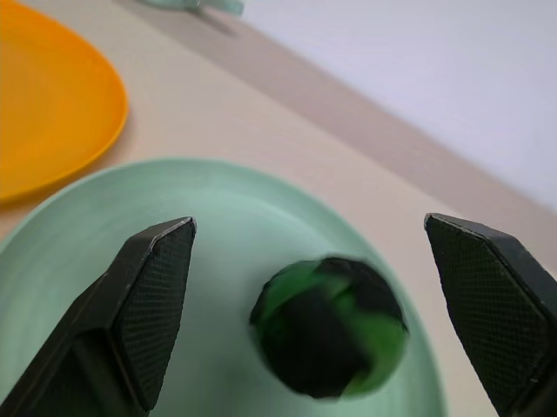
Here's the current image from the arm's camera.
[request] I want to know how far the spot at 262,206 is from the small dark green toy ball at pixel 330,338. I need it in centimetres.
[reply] 12
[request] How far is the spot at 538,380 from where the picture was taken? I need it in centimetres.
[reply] 6
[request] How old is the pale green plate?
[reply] I can't tell its age from the photo.
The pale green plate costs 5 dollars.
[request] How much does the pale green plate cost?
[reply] 5 dollars
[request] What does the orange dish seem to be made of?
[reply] It seems to be made of plastic.
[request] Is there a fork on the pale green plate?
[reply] No, there is no fork on it.
